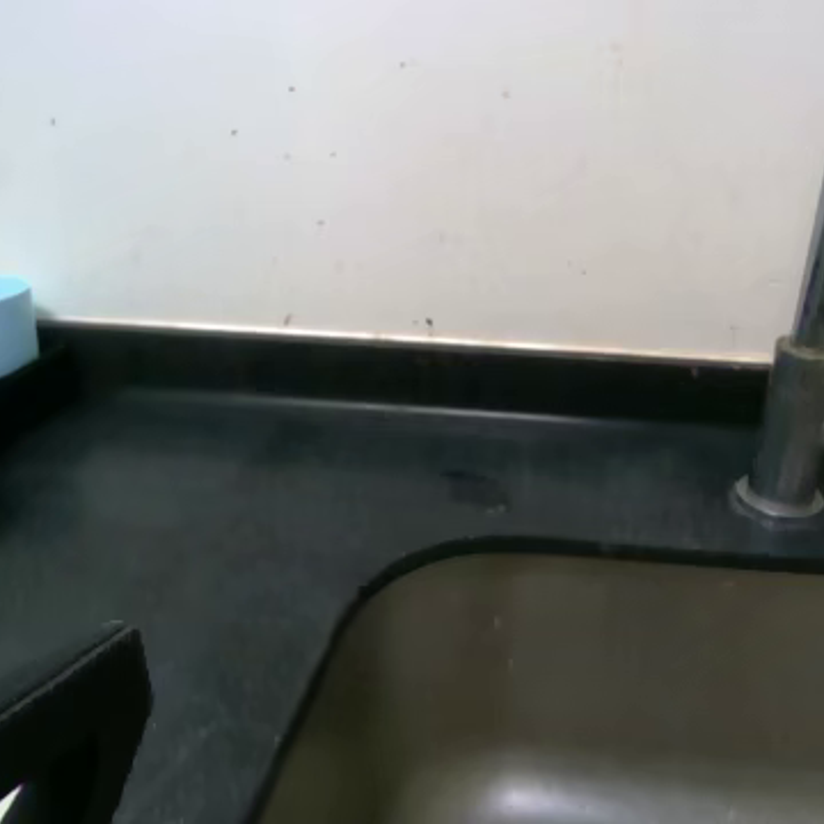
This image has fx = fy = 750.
Depth to the faucet, please. Use inches. No need to be exact.
Answer:
~16 in.
For alignment with the faucet, is a left correction of the hand required? Write 1 for yes and 0 for no.
Answer:
0
